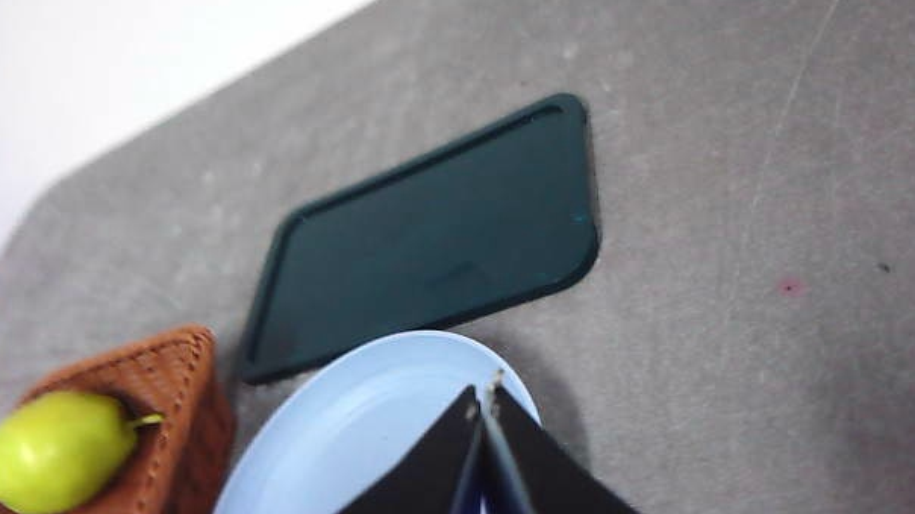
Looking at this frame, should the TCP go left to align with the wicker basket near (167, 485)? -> Yes
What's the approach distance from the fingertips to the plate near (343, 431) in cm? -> 22.6
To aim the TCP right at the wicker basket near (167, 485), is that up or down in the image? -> down
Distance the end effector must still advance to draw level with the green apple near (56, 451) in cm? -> 24.6
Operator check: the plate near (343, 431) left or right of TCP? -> left
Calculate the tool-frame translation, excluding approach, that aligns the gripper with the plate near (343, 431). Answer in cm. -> left: 8.1 and down: 15.4
